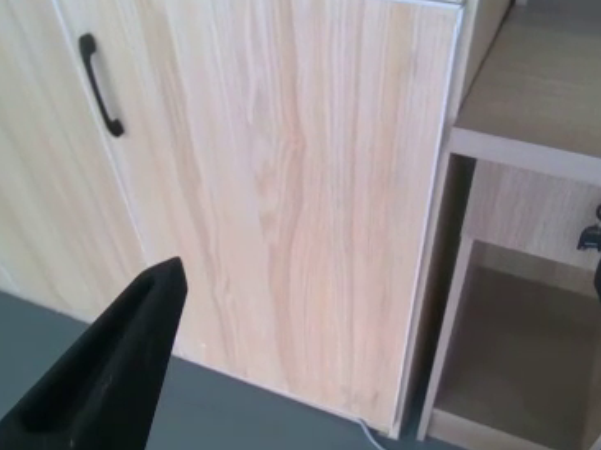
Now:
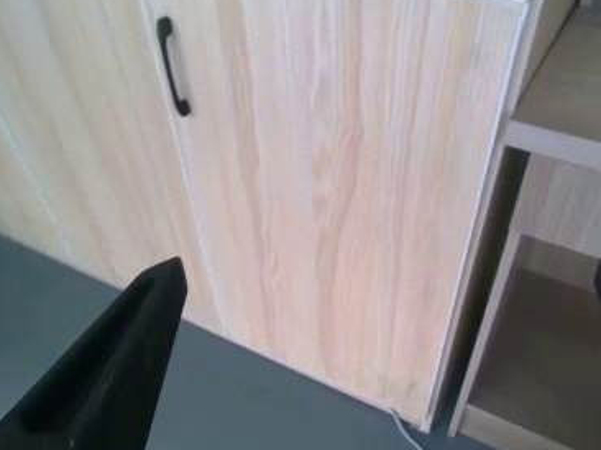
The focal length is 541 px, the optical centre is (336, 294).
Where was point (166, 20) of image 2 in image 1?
[89, 37]
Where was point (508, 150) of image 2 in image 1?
[453, 157]
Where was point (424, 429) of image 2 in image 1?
[392, 436]
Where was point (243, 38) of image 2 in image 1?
[172, 54]
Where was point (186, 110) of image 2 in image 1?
[119, 131]
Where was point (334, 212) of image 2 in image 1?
[282, 228]
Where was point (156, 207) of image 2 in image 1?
[98, 231]
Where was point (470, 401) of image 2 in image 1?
[436, 405]
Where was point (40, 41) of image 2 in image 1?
out of view
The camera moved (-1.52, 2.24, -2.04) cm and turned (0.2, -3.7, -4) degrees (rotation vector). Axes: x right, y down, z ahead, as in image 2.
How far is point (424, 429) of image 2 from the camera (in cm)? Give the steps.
In image 1: (392, 436)
Lens distortion: small
Without the rotation = (392, 436) rotated by (-0.2, 3.7, 4) degrees = (417, 444)
Shift in y = 444 − 429 = 15 px
Pixels from centre = 444 − 294 = 150 px
Depth = (focal length × move down − pixels from centre × move ahead) ÷ shift = (541 × 2.24 − 150 × (-2.04)) ÷ 15 = (1211.84 − (-306)) ÷ 15 = 1517.84 ÷ 15 = 101.2 cm
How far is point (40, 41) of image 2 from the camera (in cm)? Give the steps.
In image 1: out of view, so can't triangulate
Estimated depth ≈ 73.9 cm
